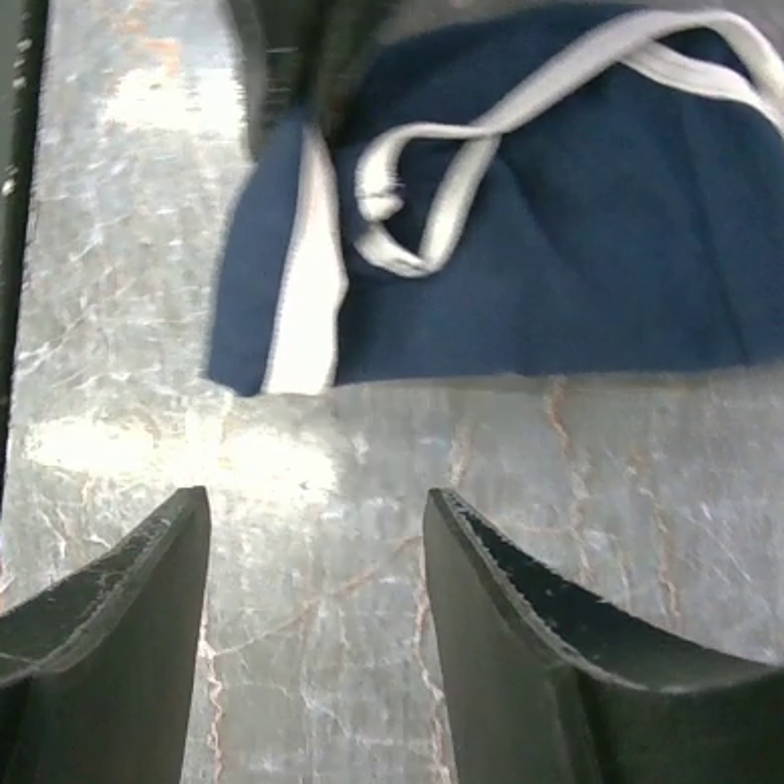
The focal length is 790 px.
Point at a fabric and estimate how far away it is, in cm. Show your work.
Pixel: (561, 186)
Edge pixels: (512, 16), (532, 376)
Apparent size = sqrt((532 - 512)^2 + (376 - 16)^2) = 361 px
Real size ≈ 9.5 cm
Depth = focal length * real size / apparent size = 790 * 9.5 / 361 = 20.8 cm
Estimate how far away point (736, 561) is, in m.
0.22
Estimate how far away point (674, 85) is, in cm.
20.3
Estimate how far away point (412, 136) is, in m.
0.21
